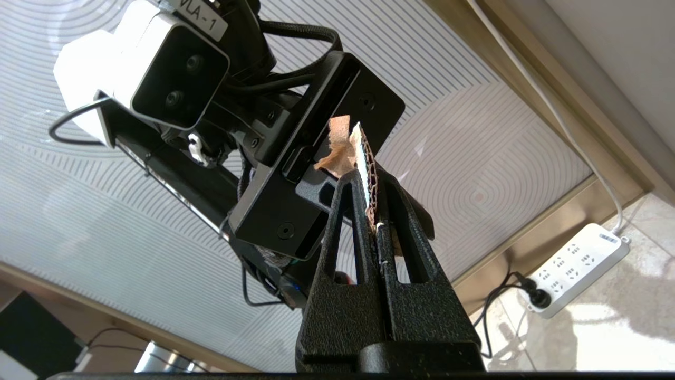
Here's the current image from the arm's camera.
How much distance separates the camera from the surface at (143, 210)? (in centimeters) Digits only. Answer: 80.5
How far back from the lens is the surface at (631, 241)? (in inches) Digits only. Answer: 27.9
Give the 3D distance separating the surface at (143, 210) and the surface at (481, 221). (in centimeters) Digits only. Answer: 79.3
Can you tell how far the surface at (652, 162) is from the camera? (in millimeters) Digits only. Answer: 628
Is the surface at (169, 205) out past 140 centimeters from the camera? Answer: no
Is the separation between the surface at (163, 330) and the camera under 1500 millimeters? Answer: yes
